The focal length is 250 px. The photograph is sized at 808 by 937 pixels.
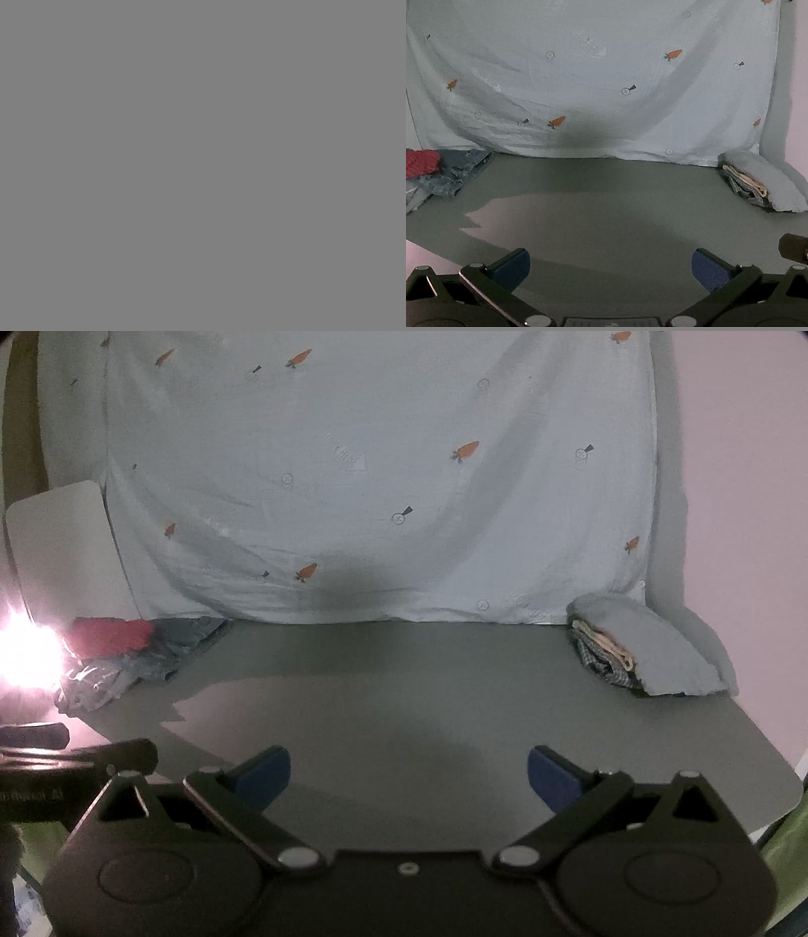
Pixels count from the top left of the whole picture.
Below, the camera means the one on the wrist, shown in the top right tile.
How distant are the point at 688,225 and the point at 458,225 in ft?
2.065

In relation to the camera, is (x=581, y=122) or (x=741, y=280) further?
(x=581, y=122)

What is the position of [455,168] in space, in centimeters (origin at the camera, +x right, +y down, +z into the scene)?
(-56.8, 0.6, 80.2)

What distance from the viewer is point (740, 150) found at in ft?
3.206

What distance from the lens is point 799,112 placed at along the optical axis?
741mm

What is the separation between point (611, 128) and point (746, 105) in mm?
583

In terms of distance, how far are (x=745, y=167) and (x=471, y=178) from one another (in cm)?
100.5

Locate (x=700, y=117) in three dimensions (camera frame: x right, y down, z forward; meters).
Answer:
(0.368, -0.188, 0.916)

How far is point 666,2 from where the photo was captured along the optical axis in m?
0.757

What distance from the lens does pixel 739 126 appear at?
94.1 cm

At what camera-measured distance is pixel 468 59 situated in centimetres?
81.5

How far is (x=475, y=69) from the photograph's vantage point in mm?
813

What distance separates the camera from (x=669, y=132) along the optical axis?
94.5 centimetres

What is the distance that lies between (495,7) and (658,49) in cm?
65.8

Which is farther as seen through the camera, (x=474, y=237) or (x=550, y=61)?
(x=550, y=61)

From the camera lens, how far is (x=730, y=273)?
86 mm

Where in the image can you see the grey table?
(611, 216)

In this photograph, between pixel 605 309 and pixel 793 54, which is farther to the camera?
pixel 793 54
